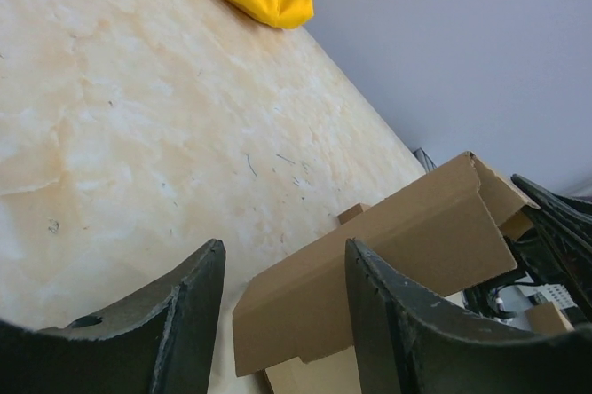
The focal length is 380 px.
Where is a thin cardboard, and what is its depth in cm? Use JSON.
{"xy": [430, 228], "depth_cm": 14.5}
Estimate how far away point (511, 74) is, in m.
0.689
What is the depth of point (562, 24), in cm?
62.8
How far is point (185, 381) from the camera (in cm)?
9.2
